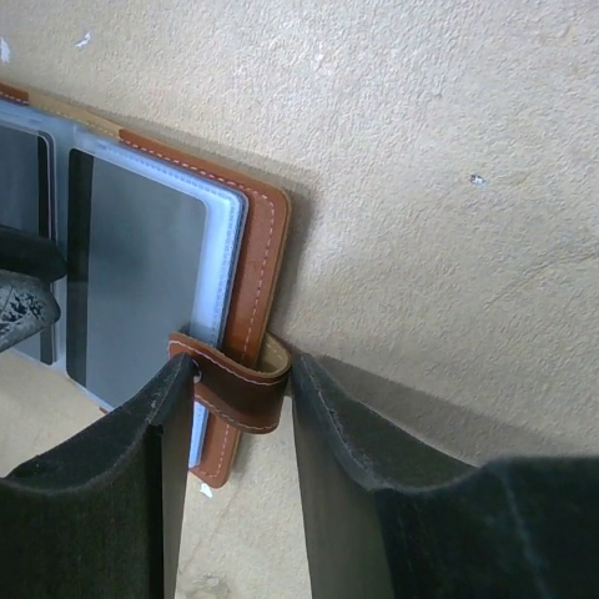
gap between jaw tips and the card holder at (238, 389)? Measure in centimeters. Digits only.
0.8
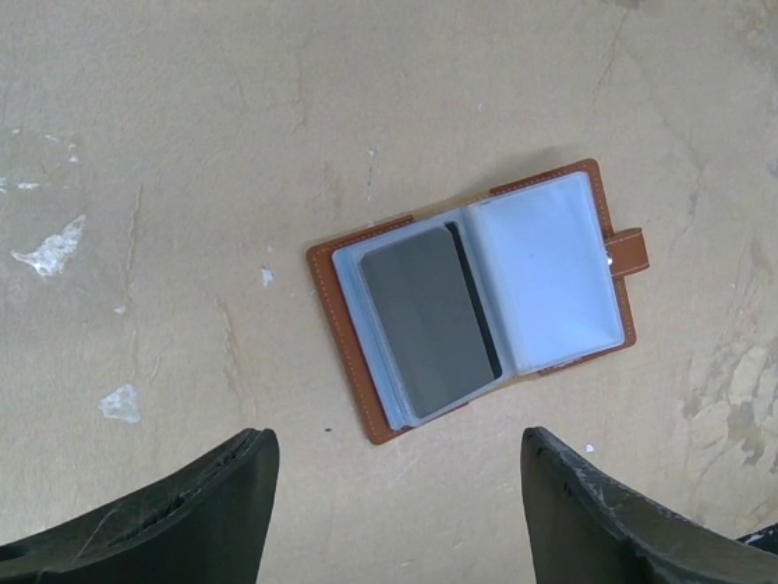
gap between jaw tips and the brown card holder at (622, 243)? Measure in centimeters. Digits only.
20.6
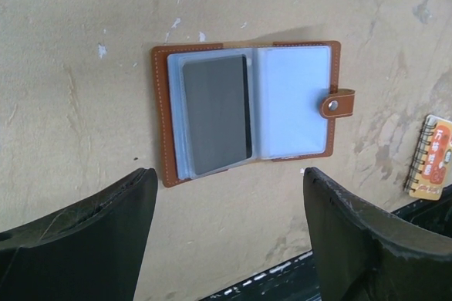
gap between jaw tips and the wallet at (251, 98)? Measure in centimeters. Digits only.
12.7
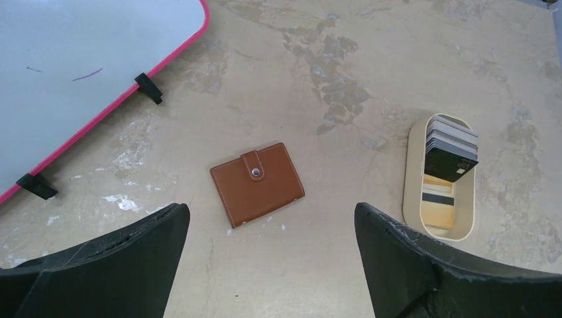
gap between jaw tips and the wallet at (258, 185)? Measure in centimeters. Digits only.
21.5
